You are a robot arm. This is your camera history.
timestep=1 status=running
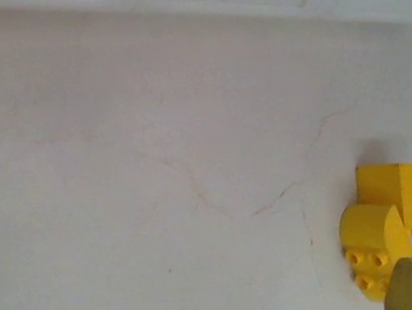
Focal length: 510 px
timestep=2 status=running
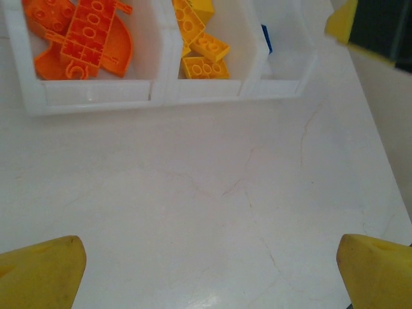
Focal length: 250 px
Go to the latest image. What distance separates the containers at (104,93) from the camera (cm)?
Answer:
22.5 cm
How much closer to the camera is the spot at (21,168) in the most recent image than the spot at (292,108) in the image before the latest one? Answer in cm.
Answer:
10.7 cm
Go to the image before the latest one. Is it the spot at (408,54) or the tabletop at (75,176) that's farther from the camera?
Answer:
the spot at (408,54)
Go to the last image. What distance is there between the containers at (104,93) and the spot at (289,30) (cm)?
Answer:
31.0 cm
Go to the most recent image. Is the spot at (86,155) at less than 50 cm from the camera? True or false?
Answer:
true
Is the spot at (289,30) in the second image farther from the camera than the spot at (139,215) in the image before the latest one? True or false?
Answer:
true
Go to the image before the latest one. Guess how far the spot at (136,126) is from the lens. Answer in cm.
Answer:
25.4 cm
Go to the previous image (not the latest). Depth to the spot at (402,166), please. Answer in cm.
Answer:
31.9 cm
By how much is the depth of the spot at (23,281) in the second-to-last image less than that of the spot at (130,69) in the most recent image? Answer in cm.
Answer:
6.7 cm
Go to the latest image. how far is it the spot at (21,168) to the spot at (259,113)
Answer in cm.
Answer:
30.3 cm
